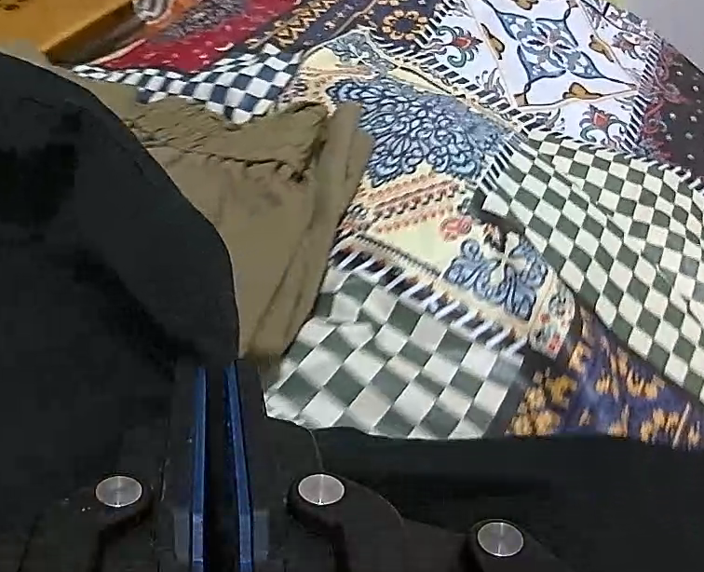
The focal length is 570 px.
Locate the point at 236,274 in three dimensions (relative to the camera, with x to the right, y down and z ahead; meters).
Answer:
(-0.053, -0.005, 0.261)

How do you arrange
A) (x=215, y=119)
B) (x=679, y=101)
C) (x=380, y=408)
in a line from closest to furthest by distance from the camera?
(x=380, y=408) < (x=215, y=119) < (x=679, y=101)

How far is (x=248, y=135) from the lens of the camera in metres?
0.342

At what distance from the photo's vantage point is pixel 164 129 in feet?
1.198

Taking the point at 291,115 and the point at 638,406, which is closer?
the point at 638,406

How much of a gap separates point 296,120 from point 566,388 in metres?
0.209

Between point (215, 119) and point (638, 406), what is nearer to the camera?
point (638, 406)

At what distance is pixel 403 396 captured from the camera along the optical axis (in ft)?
0.867

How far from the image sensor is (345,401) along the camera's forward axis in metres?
0.260

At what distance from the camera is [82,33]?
603 millimetres

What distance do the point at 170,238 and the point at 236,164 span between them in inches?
7.69

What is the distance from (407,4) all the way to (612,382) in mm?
395

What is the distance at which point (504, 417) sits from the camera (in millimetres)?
266

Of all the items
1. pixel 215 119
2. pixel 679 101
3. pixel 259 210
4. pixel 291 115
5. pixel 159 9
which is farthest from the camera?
pixel 159 9

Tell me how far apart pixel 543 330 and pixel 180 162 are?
23.0 cm

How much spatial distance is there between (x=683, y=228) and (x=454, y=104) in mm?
194

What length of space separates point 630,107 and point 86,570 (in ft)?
1.723

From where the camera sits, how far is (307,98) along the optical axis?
0.393 metres

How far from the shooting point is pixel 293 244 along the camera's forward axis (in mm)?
277

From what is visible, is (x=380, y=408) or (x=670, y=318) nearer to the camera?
(x=380, y=408)

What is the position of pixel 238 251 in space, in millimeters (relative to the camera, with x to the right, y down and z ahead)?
(-54, -16, 272)

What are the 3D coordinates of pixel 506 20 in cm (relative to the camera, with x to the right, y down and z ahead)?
(15.9, -24.3, 49.7)

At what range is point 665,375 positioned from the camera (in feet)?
0.973
